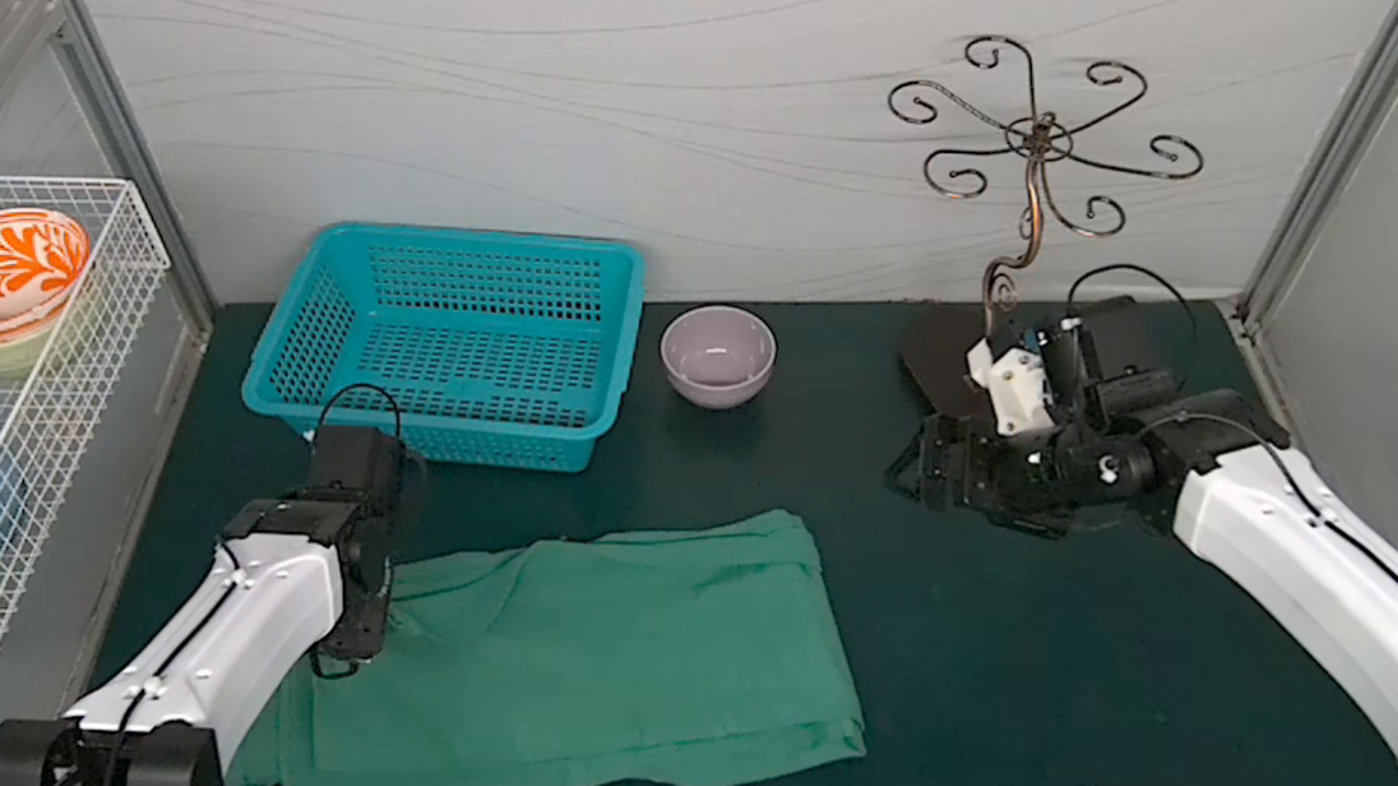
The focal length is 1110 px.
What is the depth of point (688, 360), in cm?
113.8
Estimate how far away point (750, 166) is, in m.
1.14
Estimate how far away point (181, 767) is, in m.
0.45
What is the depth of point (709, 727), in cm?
88.7
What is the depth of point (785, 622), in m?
0.95
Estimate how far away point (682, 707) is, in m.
0.90
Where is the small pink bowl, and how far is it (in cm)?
(717, 355), 114.5 cm
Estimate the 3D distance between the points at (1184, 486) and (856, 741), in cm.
40.2
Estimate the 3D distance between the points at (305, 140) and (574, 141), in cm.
26.1
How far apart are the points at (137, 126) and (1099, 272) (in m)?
0.89
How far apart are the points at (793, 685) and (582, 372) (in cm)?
42.2
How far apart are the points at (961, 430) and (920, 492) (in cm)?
5.2
